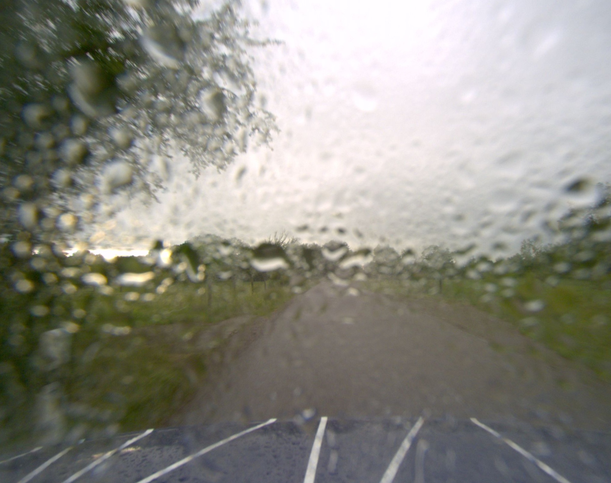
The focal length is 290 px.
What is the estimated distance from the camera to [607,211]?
4816 centimetres

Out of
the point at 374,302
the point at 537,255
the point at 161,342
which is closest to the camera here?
the point at 161,342

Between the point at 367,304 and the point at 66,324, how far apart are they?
10.3 m

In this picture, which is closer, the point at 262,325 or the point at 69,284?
the point at 69,284

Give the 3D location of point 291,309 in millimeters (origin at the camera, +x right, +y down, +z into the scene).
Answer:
(-504, 2856, 11945)

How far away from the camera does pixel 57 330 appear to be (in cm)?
380

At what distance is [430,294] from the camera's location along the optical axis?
49.1 ft

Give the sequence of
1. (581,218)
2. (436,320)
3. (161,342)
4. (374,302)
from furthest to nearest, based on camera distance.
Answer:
(581,218) > (374,302) > (436,320) > (161,342)

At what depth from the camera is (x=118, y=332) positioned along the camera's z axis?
8.45m

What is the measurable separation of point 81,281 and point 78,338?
0.87 metres

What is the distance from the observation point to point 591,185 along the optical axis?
52526 millimetres

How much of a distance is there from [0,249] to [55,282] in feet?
4.26

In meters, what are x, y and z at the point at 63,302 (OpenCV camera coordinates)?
(-2.85, 0.74, 3.61)

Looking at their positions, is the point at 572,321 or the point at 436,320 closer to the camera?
the point at 572,321

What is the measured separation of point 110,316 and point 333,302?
854cm

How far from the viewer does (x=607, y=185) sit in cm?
5088

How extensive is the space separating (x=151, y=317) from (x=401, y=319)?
8.14 m

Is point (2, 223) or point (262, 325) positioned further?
point (262, 325)

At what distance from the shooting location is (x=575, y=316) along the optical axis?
231 inches

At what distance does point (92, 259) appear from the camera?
13.2ft

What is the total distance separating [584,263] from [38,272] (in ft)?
250

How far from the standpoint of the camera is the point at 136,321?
30.8 feet

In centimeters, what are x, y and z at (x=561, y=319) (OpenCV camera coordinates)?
(577, 175, 599)
